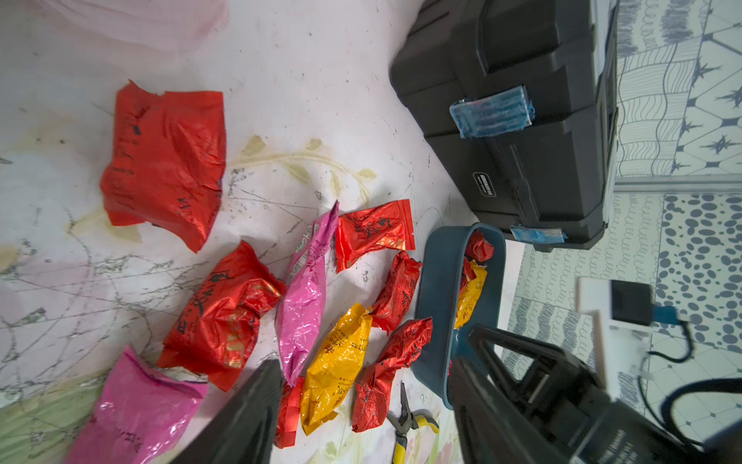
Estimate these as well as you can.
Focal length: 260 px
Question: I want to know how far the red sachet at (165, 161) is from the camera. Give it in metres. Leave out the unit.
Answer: 0.146

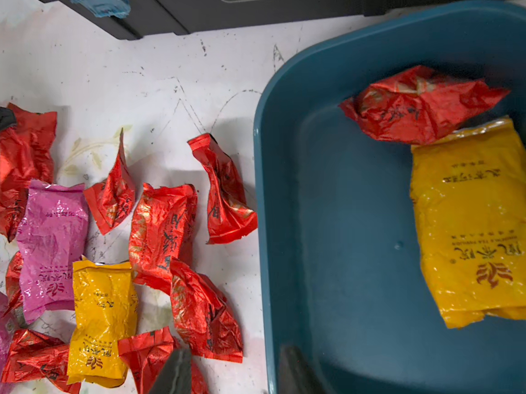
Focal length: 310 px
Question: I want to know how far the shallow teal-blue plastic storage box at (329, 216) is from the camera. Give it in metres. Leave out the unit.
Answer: 0.242

